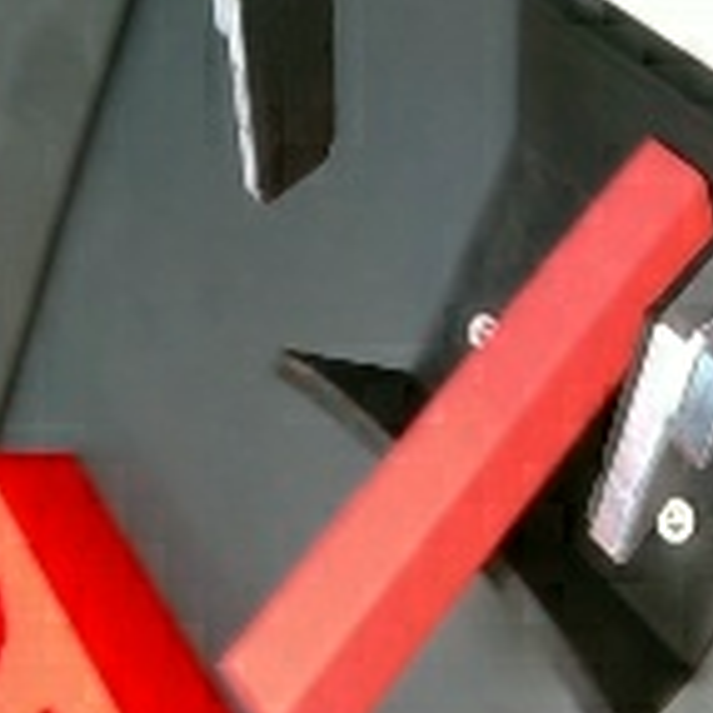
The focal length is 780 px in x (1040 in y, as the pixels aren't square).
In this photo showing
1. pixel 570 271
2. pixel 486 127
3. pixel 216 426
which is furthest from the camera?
pixel 216 426

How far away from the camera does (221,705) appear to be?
12.90 inches

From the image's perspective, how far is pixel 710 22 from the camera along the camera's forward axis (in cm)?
7.5

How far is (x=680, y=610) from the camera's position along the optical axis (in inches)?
8.62

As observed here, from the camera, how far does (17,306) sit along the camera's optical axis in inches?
16.33

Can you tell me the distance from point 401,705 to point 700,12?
237mm

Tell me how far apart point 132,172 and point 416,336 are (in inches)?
6.77

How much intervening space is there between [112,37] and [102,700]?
9.08 inches

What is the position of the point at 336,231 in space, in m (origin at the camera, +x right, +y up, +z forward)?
(-0.007, 0.036, 0.310)

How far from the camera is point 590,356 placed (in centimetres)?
19.3

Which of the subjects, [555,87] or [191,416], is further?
[191,416]

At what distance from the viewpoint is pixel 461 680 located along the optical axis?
0.872 feet

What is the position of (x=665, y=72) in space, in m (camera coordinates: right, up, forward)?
(0.081, 0.055, 0.206)

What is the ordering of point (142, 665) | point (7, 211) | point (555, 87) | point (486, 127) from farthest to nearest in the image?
point (7, 211) → point (142, 665) → point (486, 127) → point (555, 87)

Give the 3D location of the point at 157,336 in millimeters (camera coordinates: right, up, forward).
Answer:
(-92, 6, 367)

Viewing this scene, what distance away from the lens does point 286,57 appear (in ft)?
0.534

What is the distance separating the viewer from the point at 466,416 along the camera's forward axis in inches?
7.32

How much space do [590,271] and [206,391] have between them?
0.647 ft

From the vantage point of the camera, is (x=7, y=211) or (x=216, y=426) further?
(x=7, y=211)

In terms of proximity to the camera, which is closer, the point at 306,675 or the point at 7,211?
the point at 306,675

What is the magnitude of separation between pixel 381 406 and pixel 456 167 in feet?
0.271

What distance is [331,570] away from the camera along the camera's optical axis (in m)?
0.176

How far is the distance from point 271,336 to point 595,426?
0.142 m
